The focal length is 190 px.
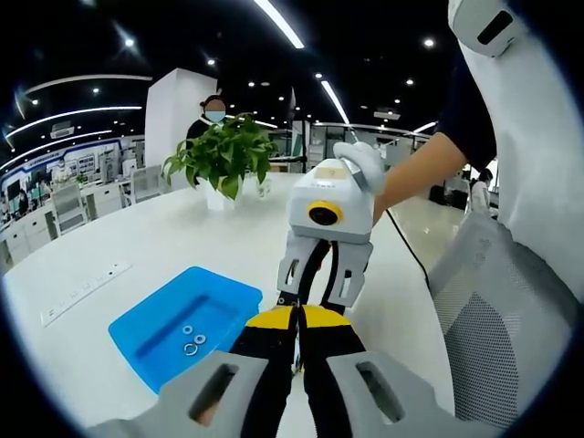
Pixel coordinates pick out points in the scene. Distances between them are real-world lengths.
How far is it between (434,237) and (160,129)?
16.259 feet

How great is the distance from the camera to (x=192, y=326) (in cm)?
19.7

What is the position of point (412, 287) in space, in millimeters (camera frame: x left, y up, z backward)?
(-209, -122, -281)

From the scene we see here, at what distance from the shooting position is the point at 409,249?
0.413m

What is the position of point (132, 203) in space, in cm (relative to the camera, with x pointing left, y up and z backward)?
(203.1, 19.3, -175.5)

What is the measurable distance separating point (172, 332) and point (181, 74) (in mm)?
3723

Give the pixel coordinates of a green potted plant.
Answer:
[224, 160]

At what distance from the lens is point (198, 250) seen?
1.275ft

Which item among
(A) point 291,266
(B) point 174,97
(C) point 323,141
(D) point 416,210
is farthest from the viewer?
(C) point 323,141

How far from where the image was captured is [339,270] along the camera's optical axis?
6.52 inches

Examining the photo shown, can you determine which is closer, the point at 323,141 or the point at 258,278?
the point at 258,278

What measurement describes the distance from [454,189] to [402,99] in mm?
2884

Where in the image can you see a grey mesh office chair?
(493,347)

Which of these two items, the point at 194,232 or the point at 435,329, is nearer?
the point at 435,329

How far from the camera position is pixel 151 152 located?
2646 mm

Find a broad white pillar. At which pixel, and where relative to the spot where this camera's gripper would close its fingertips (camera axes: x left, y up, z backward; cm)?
[178,114], offset (194.1, 179.2, -228.1)

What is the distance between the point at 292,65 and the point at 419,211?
4.203m

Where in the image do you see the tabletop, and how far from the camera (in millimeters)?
(182, 246), 398 millimeters

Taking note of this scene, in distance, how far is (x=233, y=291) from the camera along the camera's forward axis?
226mm

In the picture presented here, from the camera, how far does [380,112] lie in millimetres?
4735

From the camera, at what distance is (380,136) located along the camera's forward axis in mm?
5106
